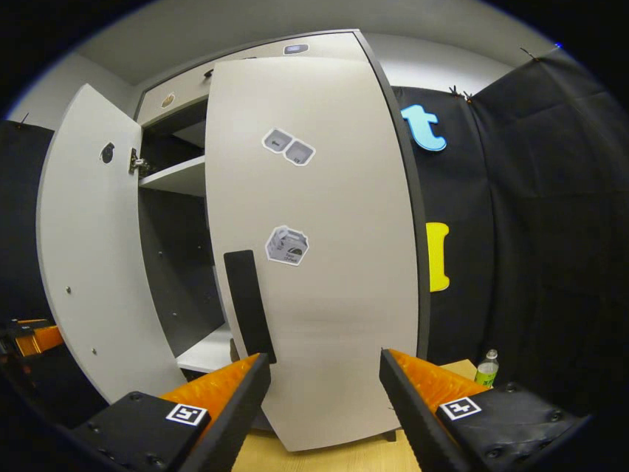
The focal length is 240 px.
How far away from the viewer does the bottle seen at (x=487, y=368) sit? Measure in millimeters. 408mm
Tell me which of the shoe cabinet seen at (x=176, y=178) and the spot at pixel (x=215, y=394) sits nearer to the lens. The spot at pixel (x=215, y=394)
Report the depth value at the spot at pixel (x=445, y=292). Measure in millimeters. 864mm
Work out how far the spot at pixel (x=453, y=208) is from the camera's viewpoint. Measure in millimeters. 861mm
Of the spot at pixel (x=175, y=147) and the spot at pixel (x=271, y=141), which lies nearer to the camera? The spot at pixel (x=271, y=141)
